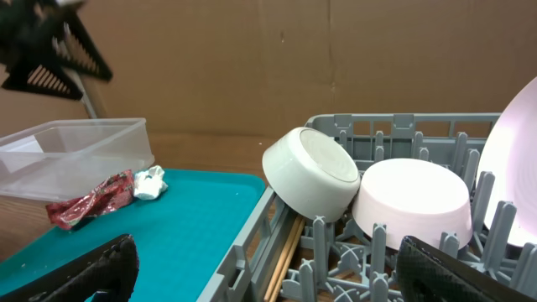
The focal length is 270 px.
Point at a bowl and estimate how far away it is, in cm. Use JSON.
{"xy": [310, 169], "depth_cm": 26.7}
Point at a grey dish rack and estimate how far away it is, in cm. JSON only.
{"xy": [237, 283], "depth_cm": 20.9}
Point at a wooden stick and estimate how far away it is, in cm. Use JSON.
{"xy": [284, 254], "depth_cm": 29.0}
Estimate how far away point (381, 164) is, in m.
0.309
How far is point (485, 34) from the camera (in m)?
0.442
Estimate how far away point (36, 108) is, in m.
0.862
